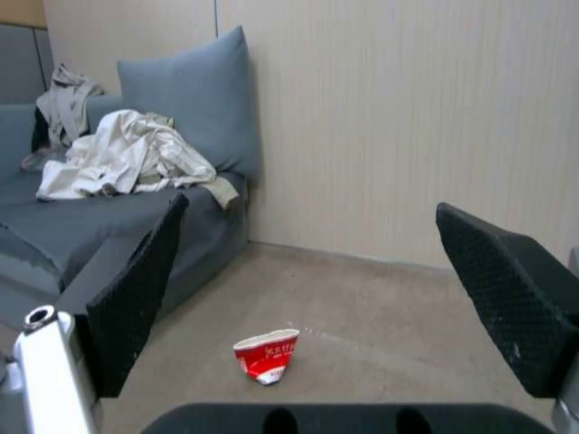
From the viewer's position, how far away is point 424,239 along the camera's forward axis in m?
1.061

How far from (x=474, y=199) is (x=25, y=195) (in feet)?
5.133

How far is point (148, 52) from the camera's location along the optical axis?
142.1cm

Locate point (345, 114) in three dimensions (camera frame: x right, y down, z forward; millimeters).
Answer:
(211, -287, 1083)

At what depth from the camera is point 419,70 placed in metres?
0.959

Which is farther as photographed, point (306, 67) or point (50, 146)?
point (50, 146)

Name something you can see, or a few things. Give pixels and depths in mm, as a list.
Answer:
- cup [267, 355]: 699 mm
- floor [374, 320]: 855 mm

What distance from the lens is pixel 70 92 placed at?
1.499 m

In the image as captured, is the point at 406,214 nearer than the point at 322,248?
Yes

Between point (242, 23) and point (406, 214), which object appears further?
point (242, 23)

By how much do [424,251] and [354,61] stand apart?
0.574 meters

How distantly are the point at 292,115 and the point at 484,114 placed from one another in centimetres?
65.3

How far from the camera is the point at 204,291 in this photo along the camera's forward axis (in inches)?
41.73

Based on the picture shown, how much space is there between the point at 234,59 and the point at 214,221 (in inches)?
18.10

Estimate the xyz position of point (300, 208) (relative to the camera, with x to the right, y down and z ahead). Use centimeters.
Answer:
(4.8, -3.1, 124.1)

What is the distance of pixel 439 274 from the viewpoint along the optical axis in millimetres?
1031

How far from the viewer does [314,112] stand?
1.130 metres

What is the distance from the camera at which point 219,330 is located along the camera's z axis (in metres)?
0.873
